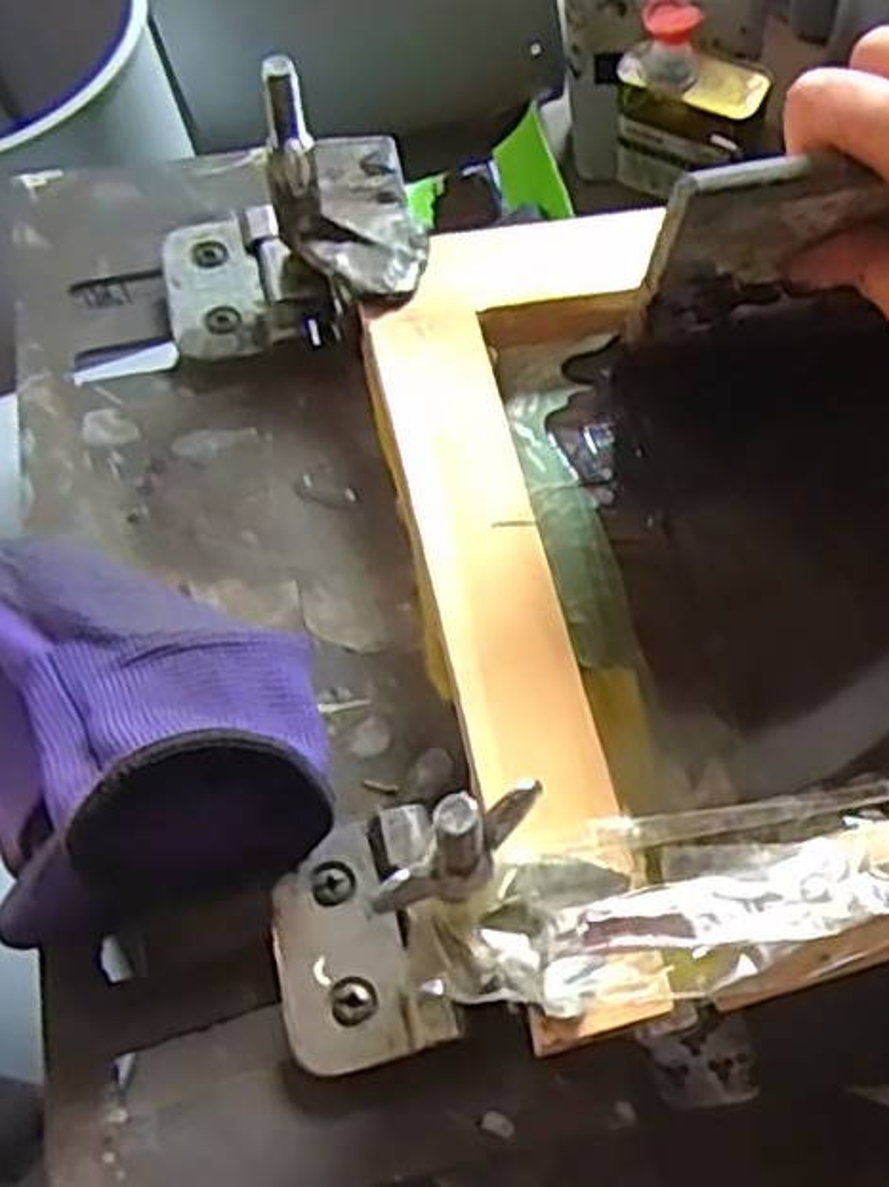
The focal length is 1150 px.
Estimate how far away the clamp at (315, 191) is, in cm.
36.4
